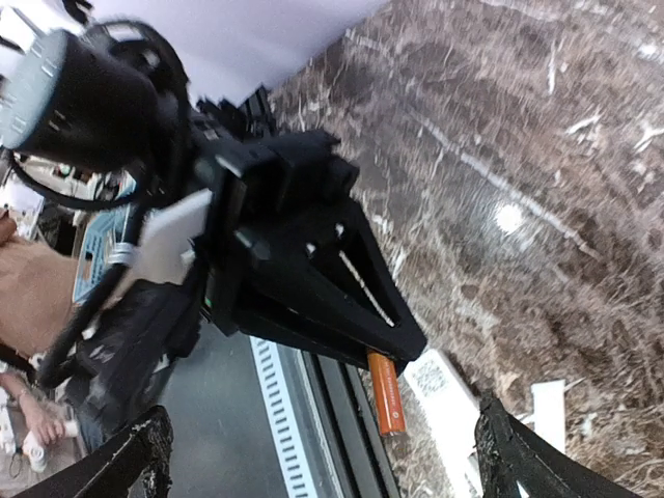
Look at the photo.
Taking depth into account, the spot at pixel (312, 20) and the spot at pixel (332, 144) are 529 millimetres apart.
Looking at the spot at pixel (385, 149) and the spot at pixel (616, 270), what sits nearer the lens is the spot at pixel (616, 270).
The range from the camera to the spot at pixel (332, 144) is 154 millimetres.
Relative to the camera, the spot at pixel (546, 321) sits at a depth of 244 millimetres.
